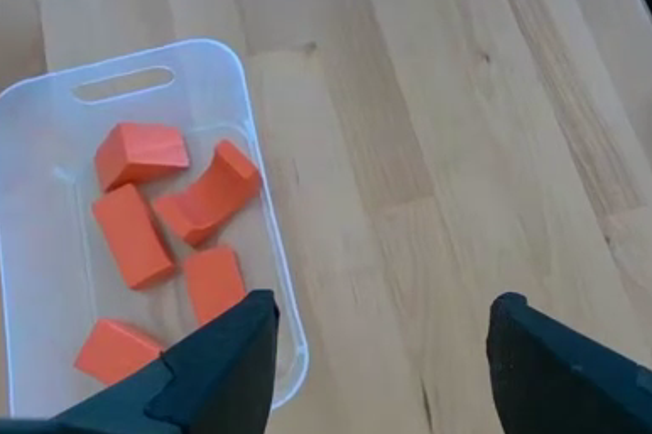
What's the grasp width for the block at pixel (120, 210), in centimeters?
3.0 centimeters.

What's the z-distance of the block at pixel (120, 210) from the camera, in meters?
0.339 meters.

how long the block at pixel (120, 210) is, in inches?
2.5 inches.

